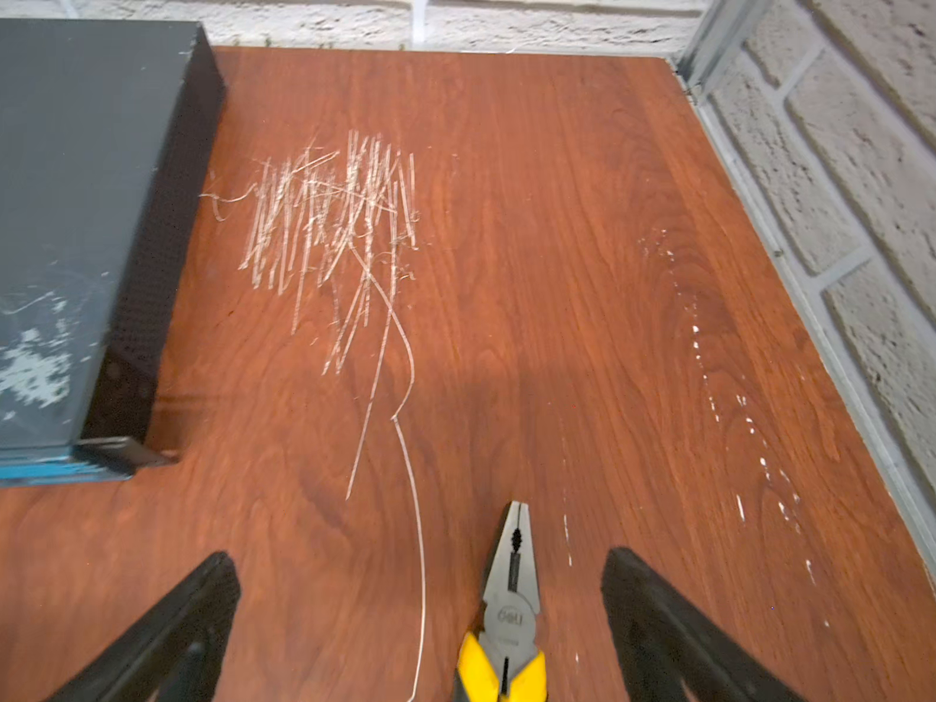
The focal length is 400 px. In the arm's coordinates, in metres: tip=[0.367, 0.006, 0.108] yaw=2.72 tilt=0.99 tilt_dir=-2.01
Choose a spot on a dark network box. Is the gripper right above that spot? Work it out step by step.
Dark network box: at (47, 124)
Where the gripper would land: (418, 586)
Error right in the image ≈ -0.226 m
Error up in the image ≈ 0.221 m
Image right, in the arm's axes = (cos(yaw), sin(yaw)) = (cos(2.72), sin(2.72)) = (-0.912, 0.409)
Image up, in the arm's axes = (-sin(yaw), cos(yaw)) = (-0.409, -0.912)
Move = error right * image right + error up * image up = -0.226 * (-0.912, 0.409) + 0.221 * (-0.409, -0.912) = (0.116, -0.294) m
Goal = tip + move = (0.367, 0.006) + (0.116, -0.294) = (0.483, -0.288) m
Distance to move = sqrt(0.116^2 + (-0.294)^2) = 0.316 m
Lined up (within 0.02 m)? 0.316 >= 0.02, so no
